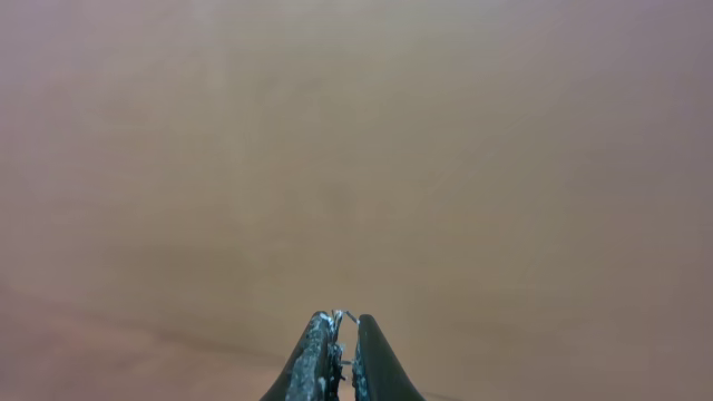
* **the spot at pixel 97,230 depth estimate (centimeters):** 59
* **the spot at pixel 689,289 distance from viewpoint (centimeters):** 33
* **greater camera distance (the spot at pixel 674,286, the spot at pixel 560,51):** spot at pixel 674,286
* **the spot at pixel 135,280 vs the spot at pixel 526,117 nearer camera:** spot at pixel 526,117
